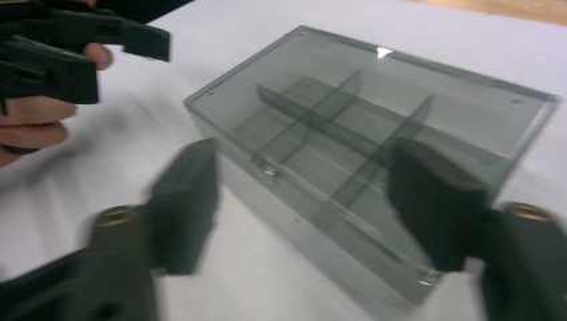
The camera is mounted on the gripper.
The range from the camera to the point at 258,88 is 24.1cm.
From the viewpoint of this photo, the box located at 373,114 is 23.0cm away.
Judging by eye, the point at 424,79 is 19.3cm from the camera.
